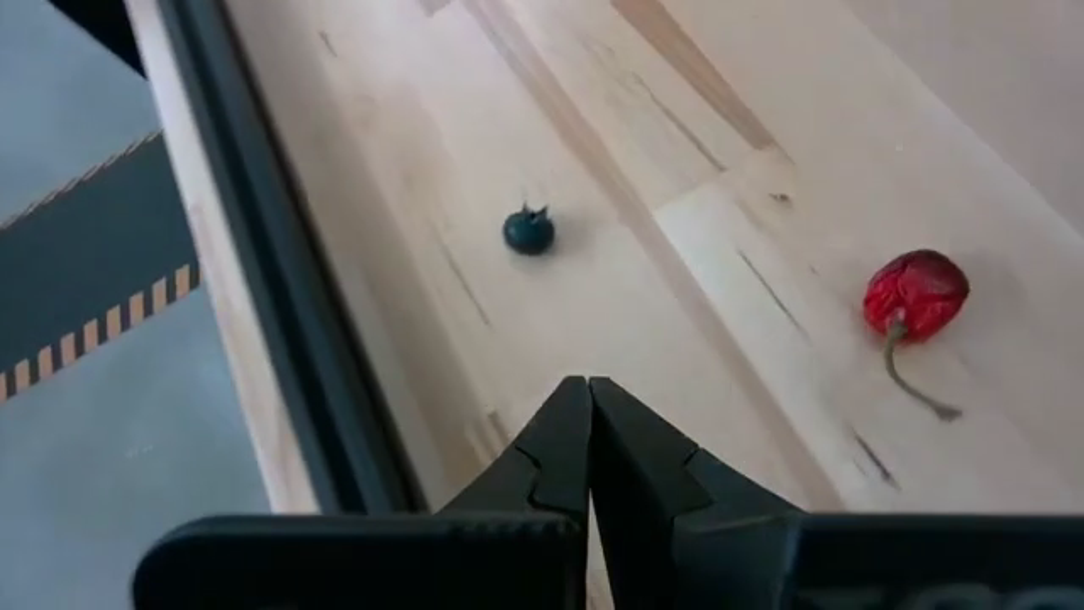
[request] Rotate this picture by 180°. Which side is the red cherry at (917,292) on relative to the dark berry at (529,229), left or right?
[reply] Left
[request] Which direction would be a mistaken instruction for sliding from the red cherry at (917,292) over to the black frame rail at (271,255) in this image, right or left?
[reply] Right
[request] Someone behind the camera has a finger on the black frame rail at (271,255). Should I tell them to slide it left or right to reach the dark berry at (529,229)?
[reply] Right
